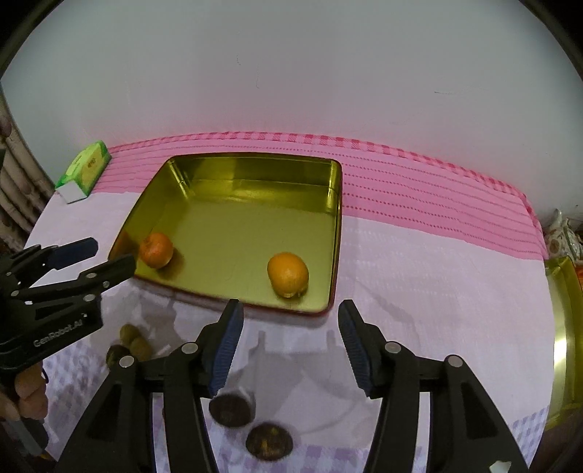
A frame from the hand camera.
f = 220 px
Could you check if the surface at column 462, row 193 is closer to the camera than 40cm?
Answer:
Yes
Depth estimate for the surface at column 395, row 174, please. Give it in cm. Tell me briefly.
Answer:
In this image, the depth of the surface at column 395, row 174 is roughly 29cm.
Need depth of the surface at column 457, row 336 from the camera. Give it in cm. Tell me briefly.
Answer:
In camera coordinates, the surface at column 457, row 336 has a depth of 18cm.
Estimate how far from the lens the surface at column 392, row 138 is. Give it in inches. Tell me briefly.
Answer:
The camera is separated from the surface at column 392, row 138 by 12in.
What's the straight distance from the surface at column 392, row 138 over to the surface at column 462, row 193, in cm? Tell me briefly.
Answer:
The surface at column 392, row 138 and the surface at column 462, row 193 are 15cm apart.
